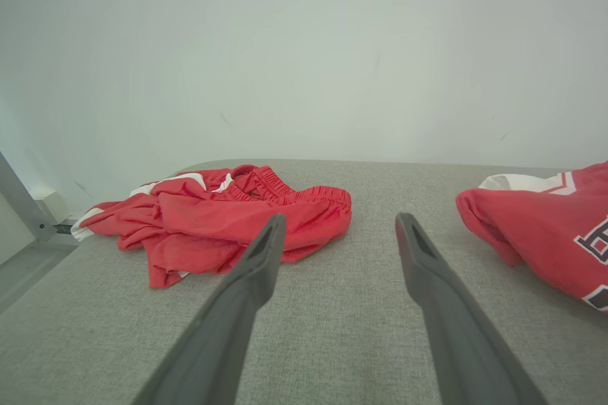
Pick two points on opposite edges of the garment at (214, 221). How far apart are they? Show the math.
Physical span ≈ 23.2 cm
Edges: (117, 241), (349, 195)
Span in the image = √((349 − 117)² + (241 − 195)²) = 237 px
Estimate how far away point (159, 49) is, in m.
0.53
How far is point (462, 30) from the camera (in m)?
0.47
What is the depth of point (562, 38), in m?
0.46
